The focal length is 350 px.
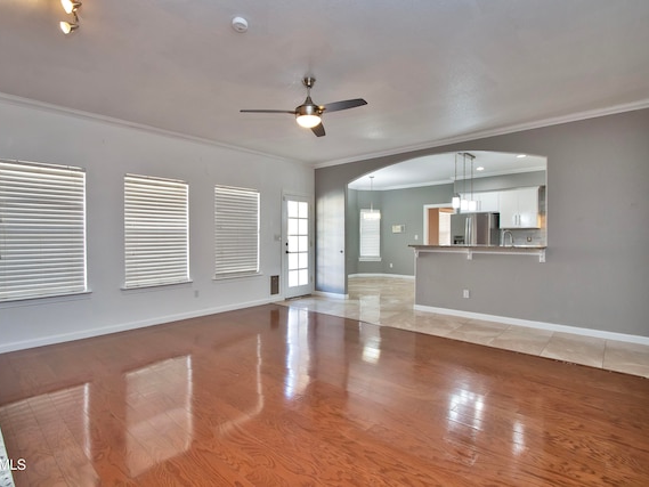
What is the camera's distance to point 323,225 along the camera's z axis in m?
7.29

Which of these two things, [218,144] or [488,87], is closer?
[488,87]

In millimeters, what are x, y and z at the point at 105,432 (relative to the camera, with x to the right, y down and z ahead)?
(-1402, 1210, 2208)

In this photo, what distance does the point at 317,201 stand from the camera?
7371 mm

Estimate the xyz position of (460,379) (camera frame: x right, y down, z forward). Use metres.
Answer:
(1.19, 1.20, 3.16)

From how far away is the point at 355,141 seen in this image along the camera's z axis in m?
5.59

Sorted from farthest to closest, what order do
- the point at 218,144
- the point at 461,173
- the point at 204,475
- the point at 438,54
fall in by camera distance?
the point at 461,173, the point at 218,144, the point at 438,54, the point at 204,475

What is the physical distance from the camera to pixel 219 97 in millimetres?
3714

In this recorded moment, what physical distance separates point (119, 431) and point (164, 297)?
2.95 m

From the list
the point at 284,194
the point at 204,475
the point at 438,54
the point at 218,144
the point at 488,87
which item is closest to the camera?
the point at 204,475

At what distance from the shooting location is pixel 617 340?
14.1 ft

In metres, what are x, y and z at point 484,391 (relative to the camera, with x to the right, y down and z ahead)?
(1.29, 1.20, 2.91)

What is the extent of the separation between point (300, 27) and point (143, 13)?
1057mm

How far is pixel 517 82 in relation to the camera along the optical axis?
352 centimetres

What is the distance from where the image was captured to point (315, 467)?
6.35ft

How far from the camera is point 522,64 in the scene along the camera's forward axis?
124 inches

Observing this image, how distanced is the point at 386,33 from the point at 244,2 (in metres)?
1.03

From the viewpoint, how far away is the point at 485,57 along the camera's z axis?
302cm

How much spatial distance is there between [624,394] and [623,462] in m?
1.13

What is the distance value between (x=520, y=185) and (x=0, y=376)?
9.17 meters

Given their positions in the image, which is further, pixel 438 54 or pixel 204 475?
pixel 438 54

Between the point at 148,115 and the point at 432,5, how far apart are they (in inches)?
136

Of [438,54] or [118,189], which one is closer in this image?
[438,54]
